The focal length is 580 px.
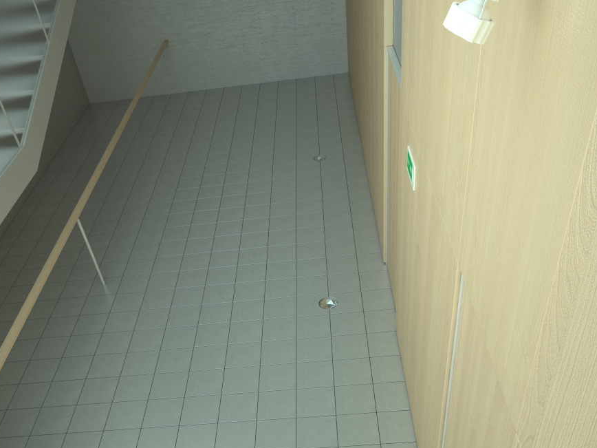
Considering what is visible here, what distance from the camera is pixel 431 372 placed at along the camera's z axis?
3.36 m

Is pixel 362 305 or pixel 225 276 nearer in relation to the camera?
pixel 362 305

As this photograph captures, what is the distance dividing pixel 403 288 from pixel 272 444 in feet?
5.19

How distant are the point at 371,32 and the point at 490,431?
4.88m

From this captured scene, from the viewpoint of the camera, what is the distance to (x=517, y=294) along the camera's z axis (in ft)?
5.75

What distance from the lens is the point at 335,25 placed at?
11.0 meters

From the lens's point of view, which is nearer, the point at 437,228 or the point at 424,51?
the point at 437,228

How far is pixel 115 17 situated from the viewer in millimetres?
10870

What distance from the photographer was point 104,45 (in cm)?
1107

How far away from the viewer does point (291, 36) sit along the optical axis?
11030mm

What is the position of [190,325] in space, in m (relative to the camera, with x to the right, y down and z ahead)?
(-1.06, 0.97, 5.67)

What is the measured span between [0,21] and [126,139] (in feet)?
14.5

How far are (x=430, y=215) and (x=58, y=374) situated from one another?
3.82 m

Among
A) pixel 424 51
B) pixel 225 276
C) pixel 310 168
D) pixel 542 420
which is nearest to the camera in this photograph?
pixel 542 420

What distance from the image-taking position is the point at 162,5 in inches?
425

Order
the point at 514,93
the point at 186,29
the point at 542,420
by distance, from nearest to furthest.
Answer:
the point at 542,420 → the point at 514,93 → the point at 186,29

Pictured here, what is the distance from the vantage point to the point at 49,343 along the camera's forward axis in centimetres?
564

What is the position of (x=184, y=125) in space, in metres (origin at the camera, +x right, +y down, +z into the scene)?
(-1.83, -1.51, 10.11)

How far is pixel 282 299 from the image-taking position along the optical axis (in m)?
5.87

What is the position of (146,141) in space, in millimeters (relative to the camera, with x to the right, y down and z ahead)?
(-2378, -1228, 9741)

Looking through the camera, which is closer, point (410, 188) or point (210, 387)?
point (410, 188)

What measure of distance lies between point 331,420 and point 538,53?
3.42 metres

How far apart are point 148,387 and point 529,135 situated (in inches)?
163
